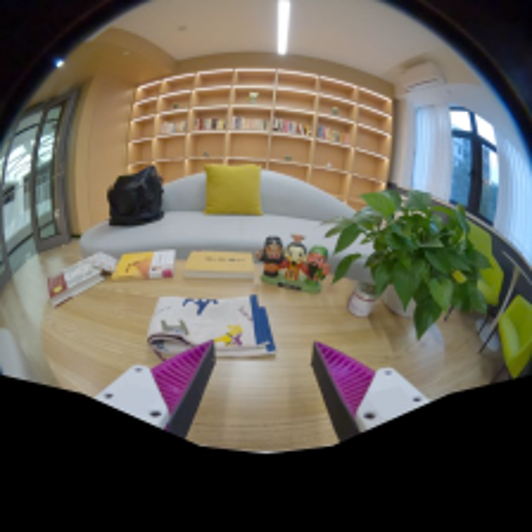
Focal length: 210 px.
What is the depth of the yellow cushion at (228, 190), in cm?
144.6
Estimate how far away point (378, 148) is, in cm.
246.6
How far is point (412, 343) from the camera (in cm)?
39.7
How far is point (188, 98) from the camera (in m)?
2.058
